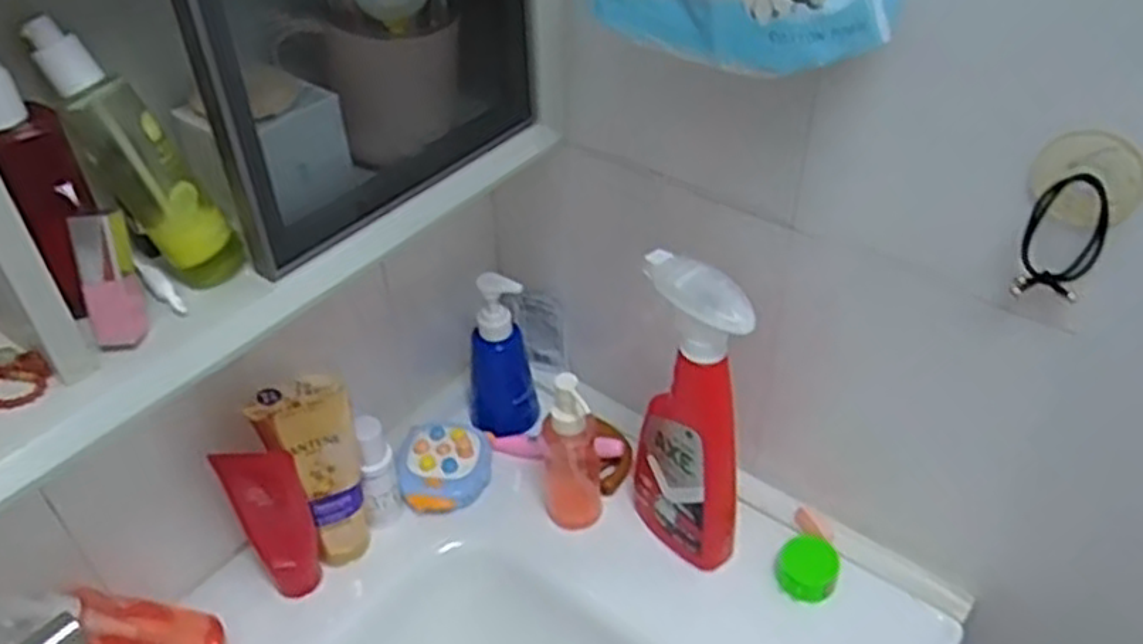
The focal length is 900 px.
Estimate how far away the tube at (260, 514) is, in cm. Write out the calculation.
Edges: (240, 452), (310, 593)
Physical size ≈ 12.2 cm
Size in the image = √((310 − 240)² + (593 − 452)²) = 157 px
Depth = focal length × physical size ÷ size in the image = 900 × 12.2 ÷ 157 = 69.9 cm
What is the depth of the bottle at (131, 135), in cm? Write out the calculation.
Edges: (34, 17), (223, 281)
Physical size ≈ 17.4 cm
Size in the image = √((223 − 34)² + (281 − 17)²) = 325 px
Depth = focal length × physical size ÷ size in the image = 900 × 17.4 ÷ 325 = 48.2 cm
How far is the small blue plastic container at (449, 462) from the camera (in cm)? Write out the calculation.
Edges: (396, 467), (491, 467)
Physical size ≈ 8.7 cm
Size in the image = 491 − 396 = 95 px
Depth = focal length × physical size ÷ size in the image = 900 × 8.7 ÷ 95 = 82.4 cm
